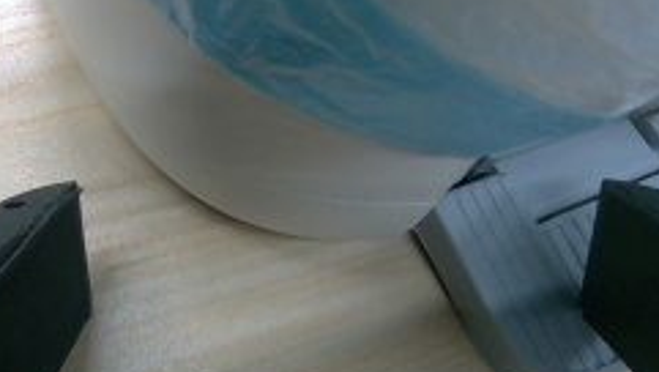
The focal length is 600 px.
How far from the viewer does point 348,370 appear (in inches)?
4.08

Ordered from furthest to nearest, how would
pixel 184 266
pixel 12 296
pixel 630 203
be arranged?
pixel 184 266 → pixel 630 203 → pixel 12 296

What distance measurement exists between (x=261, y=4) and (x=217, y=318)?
0.067 meters

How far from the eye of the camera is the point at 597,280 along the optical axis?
9.2cm

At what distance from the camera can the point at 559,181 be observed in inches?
4.11

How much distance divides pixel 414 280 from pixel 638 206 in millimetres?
43

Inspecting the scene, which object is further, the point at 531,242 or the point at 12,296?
the point at 531,242

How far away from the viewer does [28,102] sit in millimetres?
116

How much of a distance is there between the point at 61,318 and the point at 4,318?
1.5 cm

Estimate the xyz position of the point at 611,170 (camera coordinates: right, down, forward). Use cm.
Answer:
(4.9, -0.3, 10.7)

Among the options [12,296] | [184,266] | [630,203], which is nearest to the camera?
[12,296]

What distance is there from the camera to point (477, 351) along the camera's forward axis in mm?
109

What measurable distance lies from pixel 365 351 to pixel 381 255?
19 mm

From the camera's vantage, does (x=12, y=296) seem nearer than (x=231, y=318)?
Yes

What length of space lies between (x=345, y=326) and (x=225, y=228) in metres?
0.029

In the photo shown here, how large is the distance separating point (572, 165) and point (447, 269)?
29 mm

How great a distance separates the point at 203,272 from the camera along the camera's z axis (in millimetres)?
106

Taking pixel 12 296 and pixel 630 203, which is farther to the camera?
pixel 630 203

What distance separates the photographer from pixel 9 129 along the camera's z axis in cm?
11.2

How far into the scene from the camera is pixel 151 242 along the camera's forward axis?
10.7 centimetres

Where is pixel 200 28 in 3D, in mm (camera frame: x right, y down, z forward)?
(-13, -15, 56)

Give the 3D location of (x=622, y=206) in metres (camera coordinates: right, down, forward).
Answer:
(0.041, 0.003, 0.086)

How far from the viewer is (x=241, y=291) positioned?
106 millimetres
